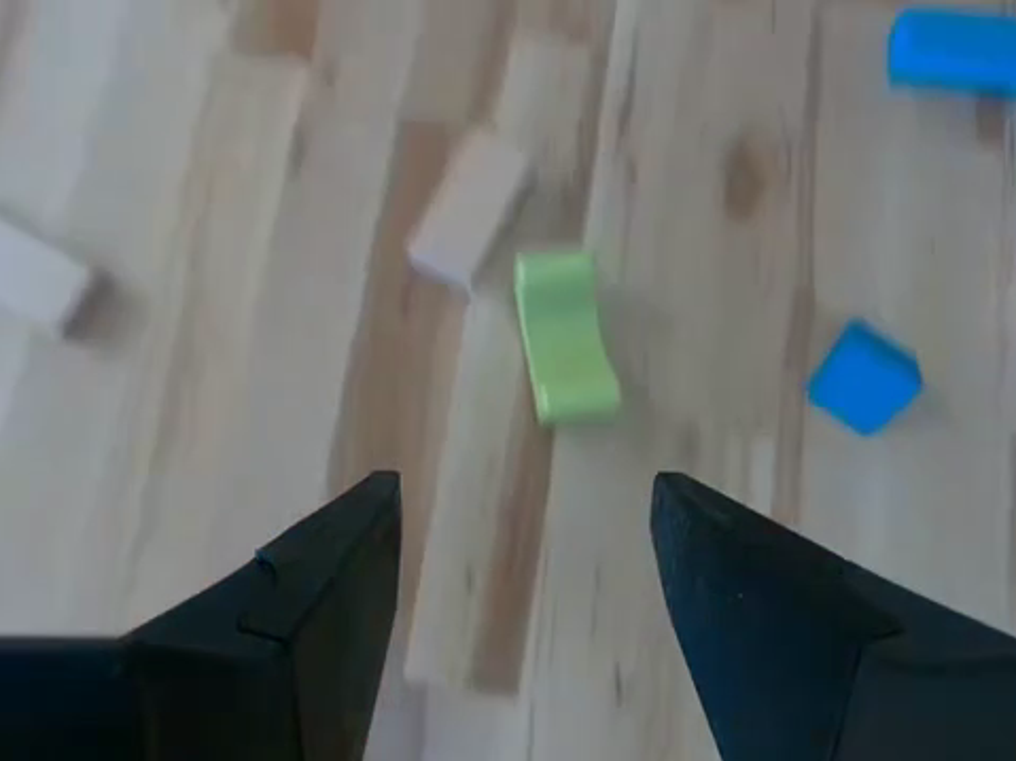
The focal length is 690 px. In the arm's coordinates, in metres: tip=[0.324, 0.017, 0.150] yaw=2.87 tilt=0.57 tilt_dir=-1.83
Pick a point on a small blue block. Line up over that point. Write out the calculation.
Small blue block: pixel (864, 384)
Where the gripper would land: (509, 529)
Error right in the image ≈ 0.140 m
Error up in the image ≈ 0.054 m
Image right, in the arm's axes = (cos(yaw), sin(yaw)) = (cos(2.87), sin(2.87)) = (-0.963, 0.268)
Image up, in the arm's axes = (-sin(yaw), cos(yaw)) = (-0.268, -0.963)
Move = error right × image right + error up × image up = 0.140 × (-0.963, 0.268) + 0.054 × (-0.268, -0.963) = (-0.149, -0.014) m
Goal = tip + move = (0.324, 0.017) + (-0.149, -0.014) = (0.175, 0.003) m
Length of the move = √((-0.149)² + (-0.014)²) = 0.150 m
Already lined up (within 0.02 m)? 0.150 ≥ 0.02, so no
